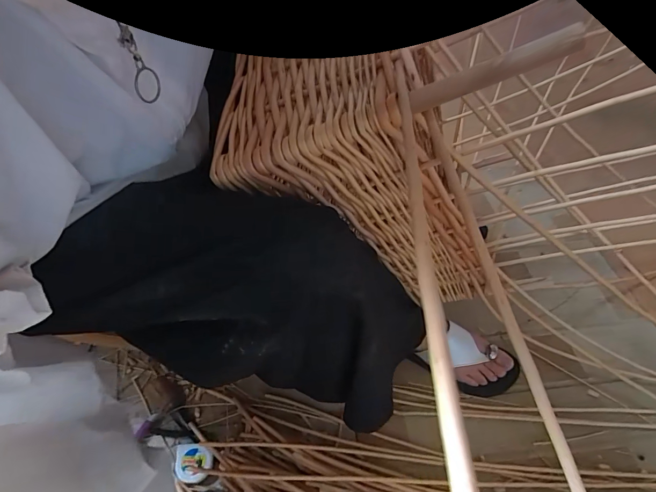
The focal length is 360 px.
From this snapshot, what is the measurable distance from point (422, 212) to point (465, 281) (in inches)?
7.73

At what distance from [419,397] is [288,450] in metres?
0.234

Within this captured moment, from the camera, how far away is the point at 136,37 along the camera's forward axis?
0.211 meters

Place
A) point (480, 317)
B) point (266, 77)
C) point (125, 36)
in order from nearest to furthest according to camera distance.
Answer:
point (125, 36), point (266, 77), point (480, 317)

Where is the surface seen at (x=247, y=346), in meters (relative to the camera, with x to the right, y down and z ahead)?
(-0.071, 0.089, 0.318)

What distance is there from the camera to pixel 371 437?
0.584 m

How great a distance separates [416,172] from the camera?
312mm

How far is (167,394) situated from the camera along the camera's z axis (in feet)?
1.942

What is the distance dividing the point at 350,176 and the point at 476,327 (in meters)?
0.534

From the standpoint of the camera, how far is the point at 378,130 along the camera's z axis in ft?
0.839

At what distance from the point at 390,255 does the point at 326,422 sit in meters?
0.322

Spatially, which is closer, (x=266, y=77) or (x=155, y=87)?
(x=155, y=87)

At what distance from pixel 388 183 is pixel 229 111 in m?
0.167

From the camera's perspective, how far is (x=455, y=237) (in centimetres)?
40.8

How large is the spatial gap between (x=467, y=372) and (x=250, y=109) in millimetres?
543

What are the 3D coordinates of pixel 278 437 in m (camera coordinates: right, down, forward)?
(-0.075, 0.289, 0.542)

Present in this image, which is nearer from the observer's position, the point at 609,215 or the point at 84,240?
the point at 84,240

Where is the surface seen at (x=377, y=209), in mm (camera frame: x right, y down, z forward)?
(49, -37, 360)

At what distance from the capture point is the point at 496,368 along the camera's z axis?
603 millimetres

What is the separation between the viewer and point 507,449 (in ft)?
1.869

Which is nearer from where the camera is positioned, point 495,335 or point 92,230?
point 92,230

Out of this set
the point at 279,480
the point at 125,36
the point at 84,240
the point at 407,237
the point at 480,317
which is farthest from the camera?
the point at 480,317

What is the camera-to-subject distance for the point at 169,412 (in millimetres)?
585
